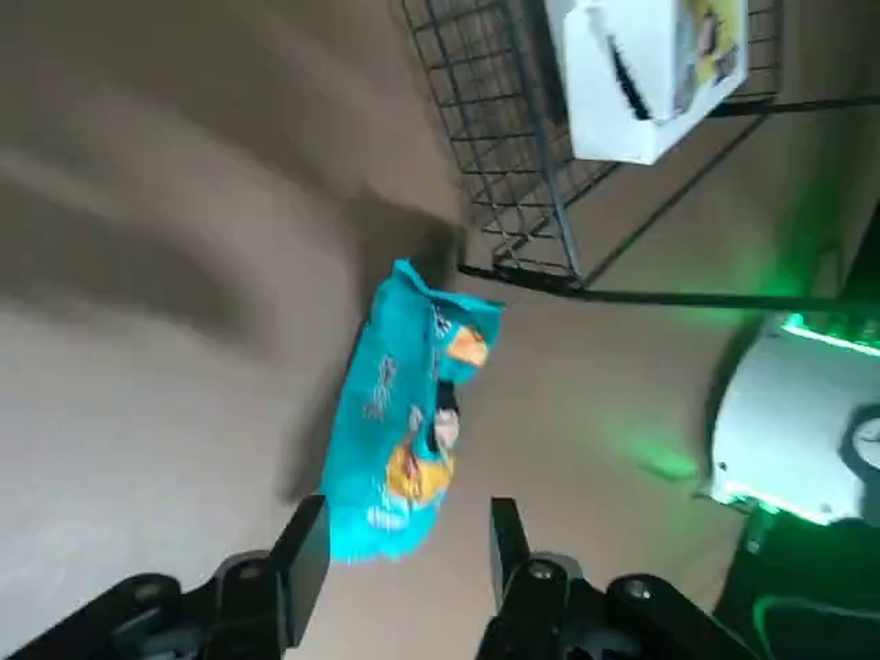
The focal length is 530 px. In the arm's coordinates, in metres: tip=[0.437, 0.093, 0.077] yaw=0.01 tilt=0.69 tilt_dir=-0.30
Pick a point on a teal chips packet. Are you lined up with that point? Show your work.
Teal chips packet: at (404, 413)
Spot straight below the gripper: (308, 427)
Gap right in the image ≈ 0.024 m
Gap up in the image ≈ 0.012 m
Image right, in the arm's axes = (cos(yaw), sin(yaw)) = (cos(0.01), sin(0.01)) = (1.000, 0.010)
Image up, in the arm's axes = (-sin(yaw), cos(yaw)) = (-0.010, 1.000)
Move = gap right × image right + gap up × image up = 0.024 × (1.000, 0.010) + 0.012 × (-0.010, 1.000) = (0.024, 0.012) m
Target = tip + move = (0.437, 0.093) + (0.024, 0.012) = (0.461, 0.105) m
Distance to move = √(0.024² + 0.012²) = 0.027 m
Lined up (within 0.02 m)? 0.027 ≥ 0.02, so no
